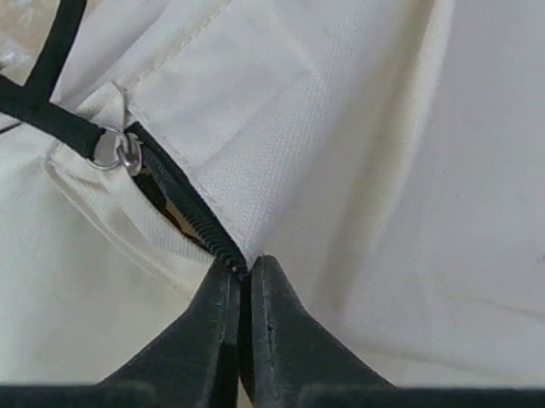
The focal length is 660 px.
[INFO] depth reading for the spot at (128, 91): 17.6cm
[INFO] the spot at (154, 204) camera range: 17.7cm
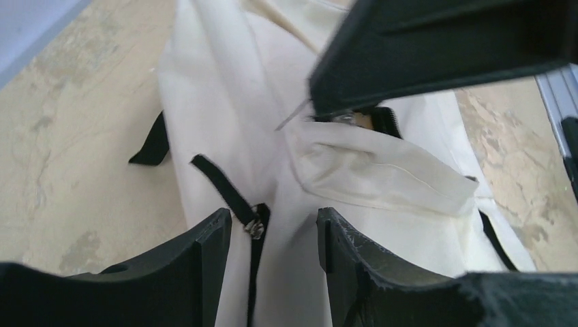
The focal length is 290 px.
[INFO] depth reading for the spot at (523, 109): 42.9cm
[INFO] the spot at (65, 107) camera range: 33.5cm
